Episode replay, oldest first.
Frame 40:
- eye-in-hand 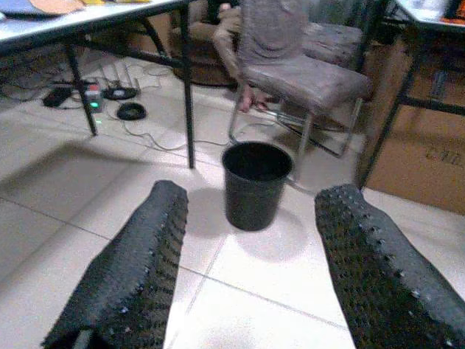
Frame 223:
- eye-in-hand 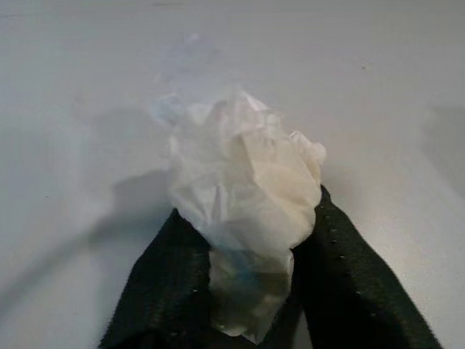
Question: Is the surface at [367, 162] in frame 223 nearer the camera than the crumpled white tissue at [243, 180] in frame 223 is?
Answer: no

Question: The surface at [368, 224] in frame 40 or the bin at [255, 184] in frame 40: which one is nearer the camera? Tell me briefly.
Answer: the surface at [368, 224] in frame 40

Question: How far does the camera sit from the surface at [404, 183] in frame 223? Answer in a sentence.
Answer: It's 4.9 in away.

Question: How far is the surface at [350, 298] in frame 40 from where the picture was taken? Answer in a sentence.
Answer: That's 3.2 in.

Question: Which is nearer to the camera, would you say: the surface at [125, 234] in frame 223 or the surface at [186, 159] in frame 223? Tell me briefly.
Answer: Going with the surface at [186, 159] in frame 223.

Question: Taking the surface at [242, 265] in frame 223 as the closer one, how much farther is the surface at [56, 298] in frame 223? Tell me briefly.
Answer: Estimated 0.8 in.

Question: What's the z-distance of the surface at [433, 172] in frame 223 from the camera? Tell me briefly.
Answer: About 5.1 in from the camera.

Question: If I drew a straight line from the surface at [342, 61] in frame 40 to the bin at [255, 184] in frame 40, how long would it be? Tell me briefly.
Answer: Approximately 38.1 in.

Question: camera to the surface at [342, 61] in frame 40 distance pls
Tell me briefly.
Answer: Approximately 59.7 in.

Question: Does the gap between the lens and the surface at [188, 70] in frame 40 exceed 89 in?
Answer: no

